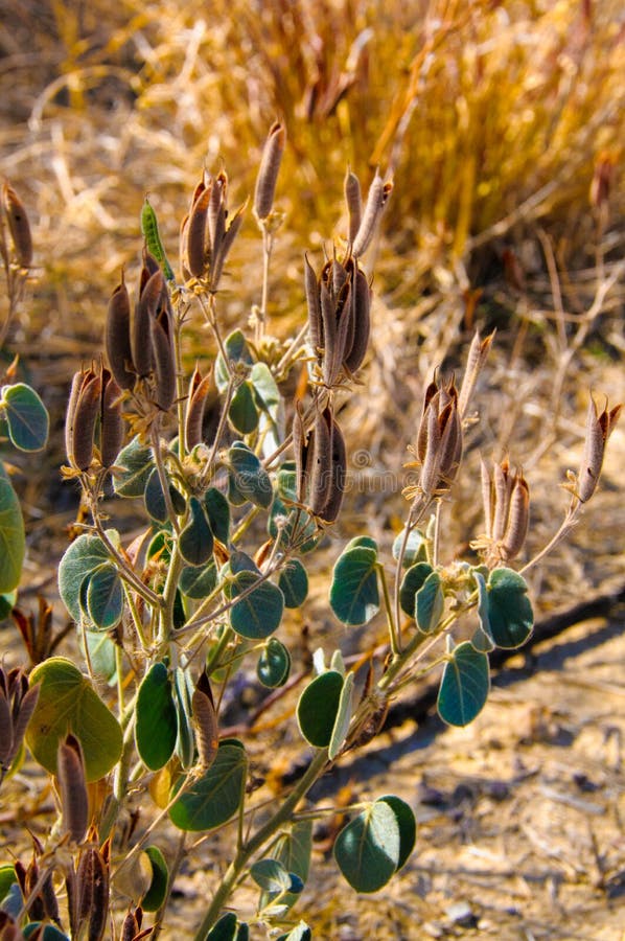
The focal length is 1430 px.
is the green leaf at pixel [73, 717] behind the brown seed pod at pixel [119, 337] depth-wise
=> Yep.
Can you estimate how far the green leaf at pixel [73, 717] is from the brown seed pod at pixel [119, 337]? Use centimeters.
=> The direct distance between the brown seed pod at pixel [119, 337] and the green leaf at pixel [73, 717] works out to 10.2 centimeters.
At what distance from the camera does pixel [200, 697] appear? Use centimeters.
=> The z-distance from the camera to pixel [200, 697] is 32.2 centimeters.
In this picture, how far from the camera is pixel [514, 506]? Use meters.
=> Pixel [514, 506] lies at roughly 0.346 meters from the camera.
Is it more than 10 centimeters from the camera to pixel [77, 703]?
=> Yep.
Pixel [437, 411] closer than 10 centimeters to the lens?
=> Nope.
